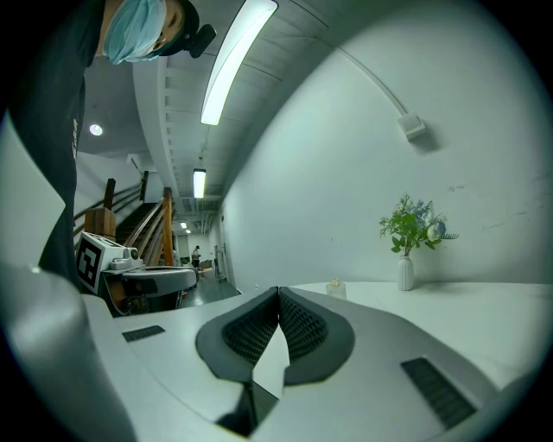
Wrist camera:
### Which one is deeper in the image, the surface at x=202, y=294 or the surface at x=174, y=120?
Looks like the surface at x=202, y=294.

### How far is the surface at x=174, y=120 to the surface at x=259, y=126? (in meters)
I'd say 1.26 meters.

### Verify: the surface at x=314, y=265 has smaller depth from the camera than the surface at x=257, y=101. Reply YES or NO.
YES.

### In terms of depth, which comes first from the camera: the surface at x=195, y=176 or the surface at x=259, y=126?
Closer: the surface at x=259, y=126

